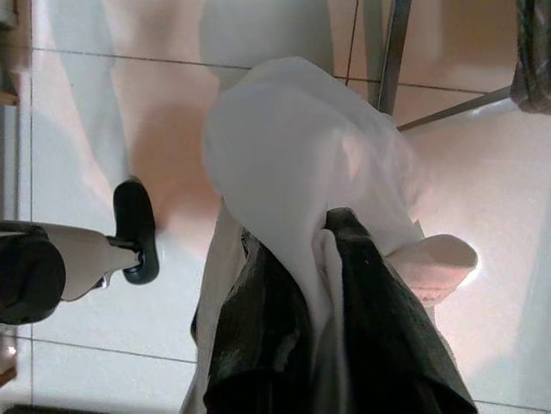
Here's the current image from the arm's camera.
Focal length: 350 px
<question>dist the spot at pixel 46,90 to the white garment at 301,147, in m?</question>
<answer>That's roughly 0.696 metres.</answer>
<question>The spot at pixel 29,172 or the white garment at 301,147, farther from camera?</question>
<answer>The spot at pixel 29,172 is farther.</answer>
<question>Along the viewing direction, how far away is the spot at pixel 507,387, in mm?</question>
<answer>Somewhere near 634 millimetres.</answer>
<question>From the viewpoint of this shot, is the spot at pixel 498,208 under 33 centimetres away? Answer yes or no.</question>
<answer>No.</answer>
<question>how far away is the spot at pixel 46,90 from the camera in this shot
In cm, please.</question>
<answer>The depth is 61.7 centimetres.</answer>
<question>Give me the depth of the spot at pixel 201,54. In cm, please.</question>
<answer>I'd estimate 58.4 centimetres.</answer>
